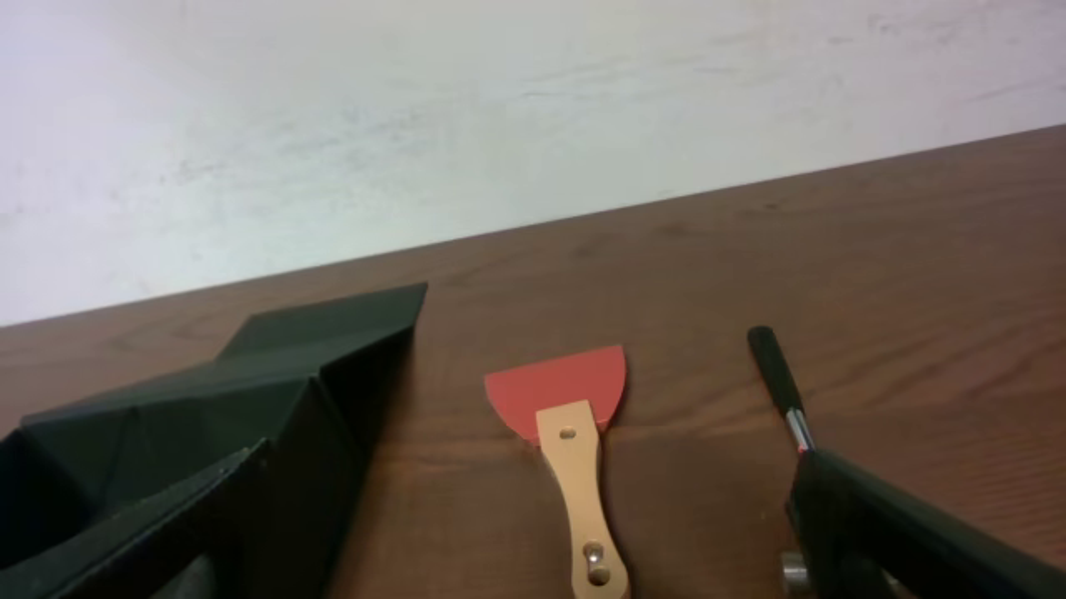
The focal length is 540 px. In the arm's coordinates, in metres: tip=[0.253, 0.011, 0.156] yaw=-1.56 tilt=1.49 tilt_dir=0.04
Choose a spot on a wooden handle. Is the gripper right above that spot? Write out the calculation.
Wooden handle: at (568, 431)
Spot straight below the gripper: below the picture
Error right in the picture ≈ -0.015 m
Error up in the picture ≈ 0.173 m
Picture right, in the arm's axes = (cos(yaw), sin(yaw)) = (cos(-1.56), sin(-1.56)) = (0.011, -1.000)
Picture up, in the arm's axes = (-sin(yaw), cos(yaw)) = (1.000, 0.011)
Move = error right × picture right + error up × picture up = -0.015 × (0.011, -1.000) + 0.173 × (1.000, 0.011) = (0.173, 0.017) m
Target = tip + move = (0.253, 0.011) + (0.173, 0.017) = (0.426, 0.028) m
Distance to move = √(0.173² + 0.017²) = 0.174 m
Lined up (within 0.02 m)? 0.174 ≥ 0.02, so no
